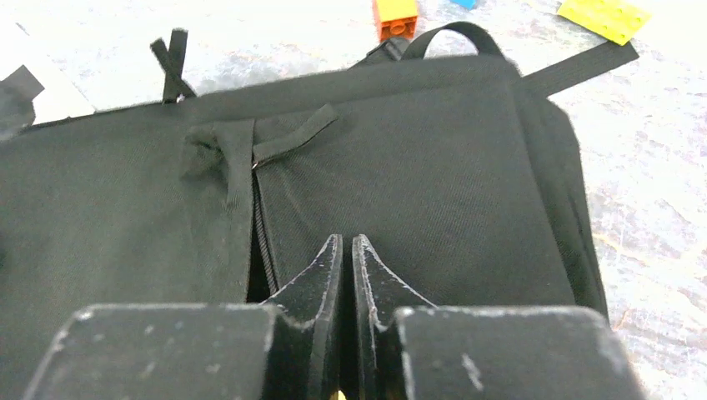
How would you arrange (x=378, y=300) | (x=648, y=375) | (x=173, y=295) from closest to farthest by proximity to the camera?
(x=378, y=300)
(x=173, y=295)
(x=648, y=375)

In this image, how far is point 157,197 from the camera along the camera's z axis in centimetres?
20.8

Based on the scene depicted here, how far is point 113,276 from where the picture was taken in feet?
0.684

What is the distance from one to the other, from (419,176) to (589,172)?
209mm

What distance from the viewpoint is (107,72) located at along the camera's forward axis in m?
0.337

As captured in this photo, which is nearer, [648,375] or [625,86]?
[648,375]

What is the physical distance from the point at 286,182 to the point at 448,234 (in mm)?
81

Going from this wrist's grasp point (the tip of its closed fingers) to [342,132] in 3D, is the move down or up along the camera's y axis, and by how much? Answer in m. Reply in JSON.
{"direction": "up", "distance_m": 0.053}

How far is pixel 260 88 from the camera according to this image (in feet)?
0.691

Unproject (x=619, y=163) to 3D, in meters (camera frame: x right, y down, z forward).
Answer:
(0.226, -0.032, 0.302)

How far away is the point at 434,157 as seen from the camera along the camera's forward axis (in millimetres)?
182

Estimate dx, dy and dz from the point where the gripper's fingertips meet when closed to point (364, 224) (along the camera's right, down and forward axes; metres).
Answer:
(0.008, -0.006, 0.017)

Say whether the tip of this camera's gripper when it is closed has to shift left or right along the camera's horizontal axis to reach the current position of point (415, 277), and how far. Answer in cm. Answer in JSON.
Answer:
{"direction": "right", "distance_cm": 3.0}

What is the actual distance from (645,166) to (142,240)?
0.384 meters

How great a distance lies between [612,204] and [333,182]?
256 mm

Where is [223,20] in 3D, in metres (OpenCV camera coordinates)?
(-0.122, -0.172, 0.341)

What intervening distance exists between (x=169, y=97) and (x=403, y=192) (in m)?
0.157

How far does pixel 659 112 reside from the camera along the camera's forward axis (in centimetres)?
30.8

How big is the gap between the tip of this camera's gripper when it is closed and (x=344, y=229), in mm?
16

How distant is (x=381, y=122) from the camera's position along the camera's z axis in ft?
0.622

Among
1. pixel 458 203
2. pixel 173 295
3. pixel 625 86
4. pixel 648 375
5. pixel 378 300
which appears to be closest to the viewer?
pixel 378 300

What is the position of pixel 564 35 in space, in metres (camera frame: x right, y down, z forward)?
(0.193, -0.150, 0.324)

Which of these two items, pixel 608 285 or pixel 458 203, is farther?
pixel 608 285

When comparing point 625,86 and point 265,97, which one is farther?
point 625,86

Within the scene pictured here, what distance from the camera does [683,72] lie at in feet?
1.026

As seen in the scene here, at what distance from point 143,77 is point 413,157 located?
0.288 metres

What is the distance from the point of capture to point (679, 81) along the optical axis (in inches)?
12.27
